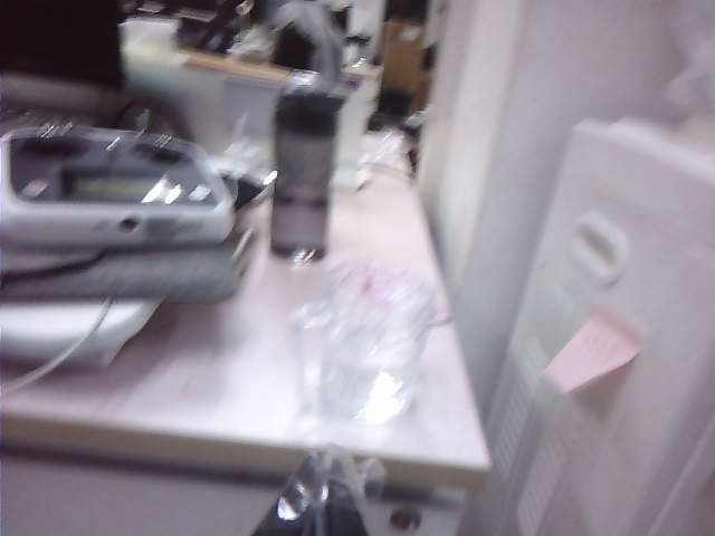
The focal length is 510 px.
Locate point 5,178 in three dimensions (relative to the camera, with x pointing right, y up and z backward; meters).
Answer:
(-0.264, 0.067, -0.371)

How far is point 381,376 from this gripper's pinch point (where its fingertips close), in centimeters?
27.5

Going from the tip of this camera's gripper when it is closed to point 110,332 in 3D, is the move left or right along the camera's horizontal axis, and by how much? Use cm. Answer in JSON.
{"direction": "left", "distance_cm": 15.8}

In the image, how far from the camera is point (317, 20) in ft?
2.008

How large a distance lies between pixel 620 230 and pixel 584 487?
0.207 metres

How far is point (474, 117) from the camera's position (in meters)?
0.652

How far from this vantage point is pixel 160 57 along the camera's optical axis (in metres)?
0.807

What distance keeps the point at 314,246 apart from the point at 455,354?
220mm

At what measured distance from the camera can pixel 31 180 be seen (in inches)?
14.88

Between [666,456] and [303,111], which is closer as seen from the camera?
[666,456]

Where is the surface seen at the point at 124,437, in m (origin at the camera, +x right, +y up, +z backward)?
(-0.158, -0.110, -0.333)

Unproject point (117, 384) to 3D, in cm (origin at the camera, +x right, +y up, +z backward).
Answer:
(-17.7, -8.2, -36.2)

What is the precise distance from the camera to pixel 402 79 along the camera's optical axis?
152.30 inches

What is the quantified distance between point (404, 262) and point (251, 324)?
23.2 cm

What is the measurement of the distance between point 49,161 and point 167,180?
0.286ft

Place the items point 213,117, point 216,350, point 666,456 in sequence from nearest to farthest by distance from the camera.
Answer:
point 666,456, point 216,350, point 213,117

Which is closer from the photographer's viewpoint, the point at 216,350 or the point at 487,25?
the point at 216,350

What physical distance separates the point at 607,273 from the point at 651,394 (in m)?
0.106

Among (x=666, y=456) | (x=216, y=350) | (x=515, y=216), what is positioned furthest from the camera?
(x=515, y=216)

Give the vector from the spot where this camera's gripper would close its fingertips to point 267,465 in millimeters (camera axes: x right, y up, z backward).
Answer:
(-58, -94, -247)

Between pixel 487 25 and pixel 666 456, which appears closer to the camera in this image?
pixel 666 456

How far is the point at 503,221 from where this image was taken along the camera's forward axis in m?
0.577

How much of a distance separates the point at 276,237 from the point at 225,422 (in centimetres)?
27.9

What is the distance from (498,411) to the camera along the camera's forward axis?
627 millimetres

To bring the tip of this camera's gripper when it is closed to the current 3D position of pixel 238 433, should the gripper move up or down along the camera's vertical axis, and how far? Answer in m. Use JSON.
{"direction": "down", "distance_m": 0.071}

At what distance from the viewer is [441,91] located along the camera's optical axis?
829 millimetres

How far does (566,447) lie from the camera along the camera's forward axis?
0.444 m
